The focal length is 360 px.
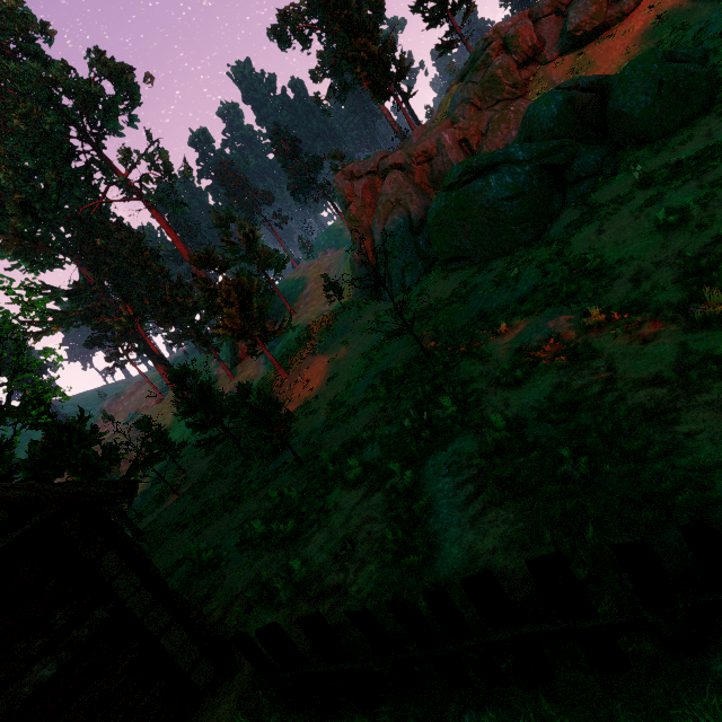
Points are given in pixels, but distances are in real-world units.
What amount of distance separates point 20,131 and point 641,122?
204 ft

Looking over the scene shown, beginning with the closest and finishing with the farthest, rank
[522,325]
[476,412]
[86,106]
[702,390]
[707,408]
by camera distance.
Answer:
[707,408] → [702,390] → [476,412] → [522,325] → [86,106]

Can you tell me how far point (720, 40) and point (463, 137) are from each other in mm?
14277

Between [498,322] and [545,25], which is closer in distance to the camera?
[498,322]

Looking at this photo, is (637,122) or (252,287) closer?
(637,122)

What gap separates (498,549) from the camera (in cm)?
478

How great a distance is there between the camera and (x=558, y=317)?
10.5 metres

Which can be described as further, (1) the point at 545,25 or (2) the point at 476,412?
(1) the point at 545,25

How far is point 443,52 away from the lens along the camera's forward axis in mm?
34844

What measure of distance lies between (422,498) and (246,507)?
806 centimetres

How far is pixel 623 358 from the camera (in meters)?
7.04

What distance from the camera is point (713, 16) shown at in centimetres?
1909

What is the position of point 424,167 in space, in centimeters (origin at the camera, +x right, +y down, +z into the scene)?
(520, -1578, 2944)

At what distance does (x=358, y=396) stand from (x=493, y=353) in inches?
269

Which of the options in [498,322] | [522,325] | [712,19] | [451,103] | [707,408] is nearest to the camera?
[707,408]

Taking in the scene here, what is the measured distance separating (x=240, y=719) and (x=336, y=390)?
15.6 meters

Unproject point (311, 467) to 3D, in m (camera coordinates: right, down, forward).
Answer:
(-1.64, 3.56, 12.05)

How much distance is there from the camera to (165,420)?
2105 inches

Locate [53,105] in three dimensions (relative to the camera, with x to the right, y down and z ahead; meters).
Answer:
(-41.22, -34.26, 48.41)

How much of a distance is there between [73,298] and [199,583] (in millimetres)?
65090

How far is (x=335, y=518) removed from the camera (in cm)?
812

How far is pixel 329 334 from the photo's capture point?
1146 inches

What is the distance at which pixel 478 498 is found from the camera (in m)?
5.91
